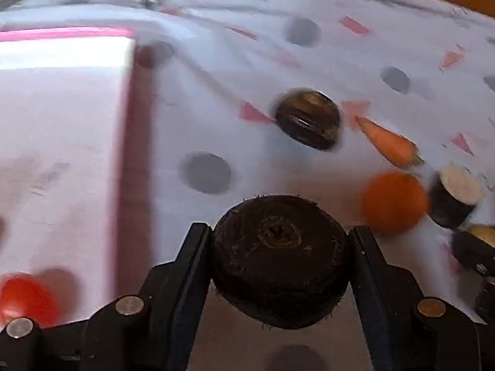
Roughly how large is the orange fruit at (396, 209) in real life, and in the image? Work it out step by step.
Physical size ≈ 3.6 cm
Opposite edges: (386, 172), (403, 232)
Apparent size = √((403 − 386)² + (232 − 172)²) = 62 px
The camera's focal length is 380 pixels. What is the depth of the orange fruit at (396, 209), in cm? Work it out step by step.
Distance = focal length × physical size / apparent size = 380 × 3.6 / 62 = 22.1 cm
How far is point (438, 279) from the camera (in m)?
0.20
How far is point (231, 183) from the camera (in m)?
0.22
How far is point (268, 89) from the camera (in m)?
0.29
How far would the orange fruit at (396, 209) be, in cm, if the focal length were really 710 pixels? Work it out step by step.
Distance = focal length × physical size / apparent size = 710 × 3.6 / 62 = 41.2 cm
